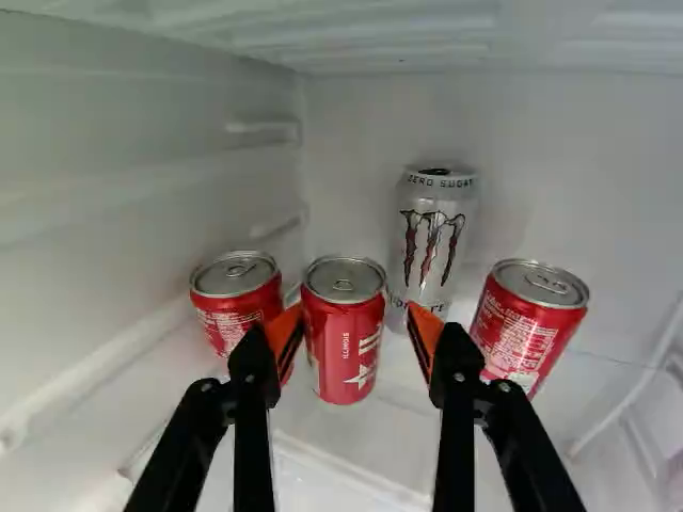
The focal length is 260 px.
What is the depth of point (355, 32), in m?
0.115
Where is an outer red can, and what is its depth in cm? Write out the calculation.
Location: (232, 308)
Endpoints: (199, 319), (280, 273)
Size in the image = √((280 − 199)² + (319 − 273)²) = 93 px
True size ≈ 5.6 cm
Depth = focal length × true size ÷ size in the image = 260 × 5.6 ÷ 93 = 15.7 cm
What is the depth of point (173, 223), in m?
0.159
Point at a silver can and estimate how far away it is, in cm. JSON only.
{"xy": [432, 229], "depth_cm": 19.0}
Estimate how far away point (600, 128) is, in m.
0.184
